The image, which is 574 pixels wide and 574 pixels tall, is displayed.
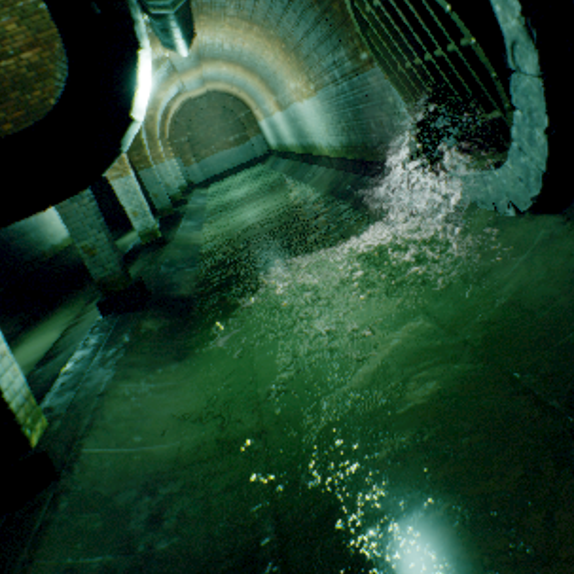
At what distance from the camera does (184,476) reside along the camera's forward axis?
454 centimetres

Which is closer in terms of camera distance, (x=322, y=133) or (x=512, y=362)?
(x=512, y=362)

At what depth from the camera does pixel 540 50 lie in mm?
3858

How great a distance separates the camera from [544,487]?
3097 mm

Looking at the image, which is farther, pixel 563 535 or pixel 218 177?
pixel 218 177

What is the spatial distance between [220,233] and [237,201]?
269 inches

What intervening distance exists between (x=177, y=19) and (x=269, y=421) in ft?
18.0

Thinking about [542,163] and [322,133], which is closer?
[542,163]

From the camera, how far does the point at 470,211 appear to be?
649 cm

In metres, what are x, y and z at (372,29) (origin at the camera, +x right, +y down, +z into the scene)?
(0.94, -2.86, 6.29)

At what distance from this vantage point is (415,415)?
4.20 metres

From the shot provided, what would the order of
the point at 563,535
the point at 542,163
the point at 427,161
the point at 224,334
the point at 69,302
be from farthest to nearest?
the point at 69,302
the point at 427,161
the point at 224,334
the point at 542,163
the point at 563,535

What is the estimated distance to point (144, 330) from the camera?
790 centimetres

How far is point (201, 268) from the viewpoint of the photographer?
11.5m

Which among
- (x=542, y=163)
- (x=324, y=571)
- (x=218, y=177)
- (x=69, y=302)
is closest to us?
(x=324, y=571)

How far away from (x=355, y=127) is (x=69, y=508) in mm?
8733

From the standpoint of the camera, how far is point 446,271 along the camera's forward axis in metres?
5.89

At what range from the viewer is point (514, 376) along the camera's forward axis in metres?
3.84

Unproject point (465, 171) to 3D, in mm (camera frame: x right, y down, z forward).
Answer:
(1887, -1232, 6154)

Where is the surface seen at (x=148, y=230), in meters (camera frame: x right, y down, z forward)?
(-3.14, -1.40, 14.32)

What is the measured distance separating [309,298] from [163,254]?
6233mm

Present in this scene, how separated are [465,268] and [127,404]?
3.31 meters

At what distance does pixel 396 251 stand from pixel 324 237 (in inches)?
124
